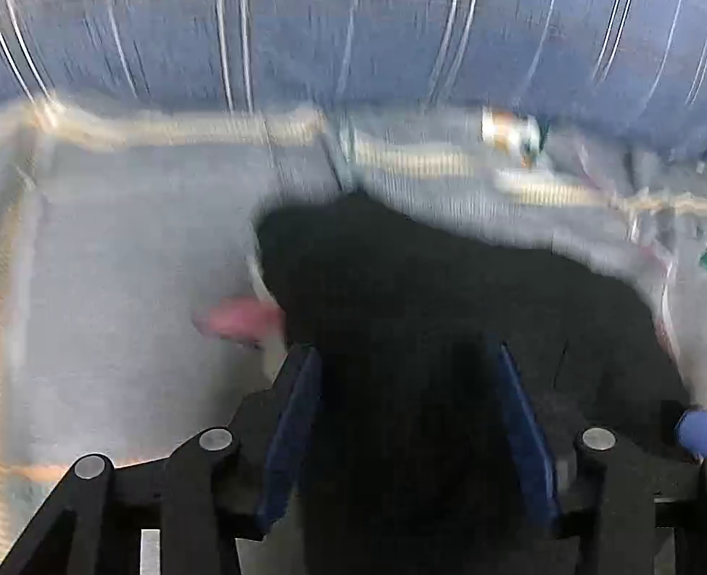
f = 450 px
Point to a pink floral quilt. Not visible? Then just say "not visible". not visible
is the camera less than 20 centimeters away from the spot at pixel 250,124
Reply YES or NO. NO
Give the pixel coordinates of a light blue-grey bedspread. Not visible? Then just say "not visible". 88,284
